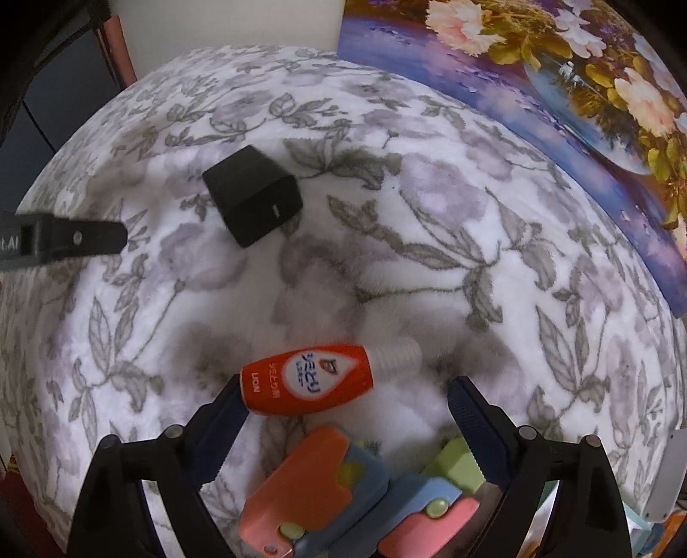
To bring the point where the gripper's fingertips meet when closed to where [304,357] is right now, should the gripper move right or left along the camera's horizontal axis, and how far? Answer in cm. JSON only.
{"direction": "left", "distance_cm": 1.8}

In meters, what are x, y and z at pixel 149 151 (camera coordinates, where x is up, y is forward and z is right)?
(0.150, 0.173, -0.196)

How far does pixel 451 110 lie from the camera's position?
7.73 inches

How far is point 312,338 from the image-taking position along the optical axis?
123 mm

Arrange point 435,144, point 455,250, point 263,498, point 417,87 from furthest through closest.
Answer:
point 417,87 > point 435,144 > point 455,250 > point 263,498

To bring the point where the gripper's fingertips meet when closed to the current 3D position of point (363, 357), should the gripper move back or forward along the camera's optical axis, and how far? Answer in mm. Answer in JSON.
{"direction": "back", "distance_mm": 29}

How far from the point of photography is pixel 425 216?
0.147 m

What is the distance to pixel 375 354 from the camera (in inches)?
4.16

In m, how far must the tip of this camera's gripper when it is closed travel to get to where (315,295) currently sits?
0.043

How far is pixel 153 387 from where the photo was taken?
4.32 inches

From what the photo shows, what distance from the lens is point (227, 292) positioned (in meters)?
0.129

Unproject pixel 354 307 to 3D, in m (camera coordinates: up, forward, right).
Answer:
(-0.003, 0.128, 0.003)

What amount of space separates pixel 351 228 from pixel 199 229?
9.4cm

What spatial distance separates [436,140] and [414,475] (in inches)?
8.71

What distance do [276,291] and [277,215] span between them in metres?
0.042

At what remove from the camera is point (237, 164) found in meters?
0.126

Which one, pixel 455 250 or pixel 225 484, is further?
pixel 455 250

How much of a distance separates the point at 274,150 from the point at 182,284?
0.339 feet

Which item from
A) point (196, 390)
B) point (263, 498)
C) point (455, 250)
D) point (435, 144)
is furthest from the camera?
point (435, 144)

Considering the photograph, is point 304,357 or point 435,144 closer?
point 304,357

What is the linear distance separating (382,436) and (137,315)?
152 mm

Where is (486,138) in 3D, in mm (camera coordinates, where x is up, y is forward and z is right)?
(150, 183, 126)

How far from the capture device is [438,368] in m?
0.119

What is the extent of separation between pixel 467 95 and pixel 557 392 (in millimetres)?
289

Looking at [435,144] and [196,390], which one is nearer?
[196,390]

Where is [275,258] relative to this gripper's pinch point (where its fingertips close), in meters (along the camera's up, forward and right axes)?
(0.060, 0.006, -0.040)

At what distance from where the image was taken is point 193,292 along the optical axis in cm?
12.8
